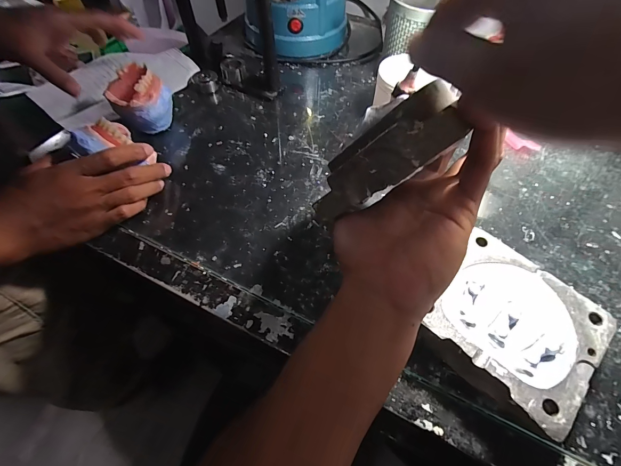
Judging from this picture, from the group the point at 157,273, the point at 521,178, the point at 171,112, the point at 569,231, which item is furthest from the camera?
the point at 171,112

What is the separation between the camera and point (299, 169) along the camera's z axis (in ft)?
1.263

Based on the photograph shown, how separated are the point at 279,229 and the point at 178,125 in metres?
0.221

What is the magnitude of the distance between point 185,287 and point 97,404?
550mm

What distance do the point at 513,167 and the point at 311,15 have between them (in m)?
0.363

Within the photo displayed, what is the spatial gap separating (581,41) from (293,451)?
256 mm

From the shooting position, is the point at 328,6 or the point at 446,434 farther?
the point at 328,6

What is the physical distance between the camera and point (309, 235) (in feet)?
1.076

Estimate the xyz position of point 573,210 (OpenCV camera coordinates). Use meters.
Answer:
(0.301, -0.025, 0.354)

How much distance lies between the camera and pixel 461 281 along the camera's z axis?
10.15 inches

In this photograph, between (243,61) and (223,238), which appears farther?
(243,61)

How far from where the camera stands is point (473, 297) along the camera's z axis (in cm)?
24.9

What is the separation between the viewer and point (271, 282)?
0.300 m

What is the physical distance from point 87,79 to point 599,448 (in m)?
0.694

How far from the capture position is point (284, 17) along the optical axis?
1.532 ft

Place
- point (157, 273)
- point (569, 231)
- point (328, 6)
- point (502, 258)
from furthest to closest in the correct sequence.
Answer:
point (328, 6) > point (569, 231) > point (157, 273) > point (502, 258)

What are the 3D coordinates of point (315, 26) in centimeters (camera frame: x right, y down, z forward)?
(0.8, -31.7, 49.1)

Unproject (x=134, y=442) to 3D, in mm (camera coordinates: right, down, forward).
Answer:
(-516, 616, 920)

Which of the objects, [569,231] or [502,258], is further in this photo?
[569,231]

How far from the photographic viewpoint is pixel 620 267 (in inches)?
12.27

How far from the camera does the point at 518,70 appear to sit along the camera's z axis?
0.124 m

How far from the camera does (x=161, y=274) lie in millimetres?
304

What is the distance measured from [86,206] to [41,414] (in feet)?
3.183
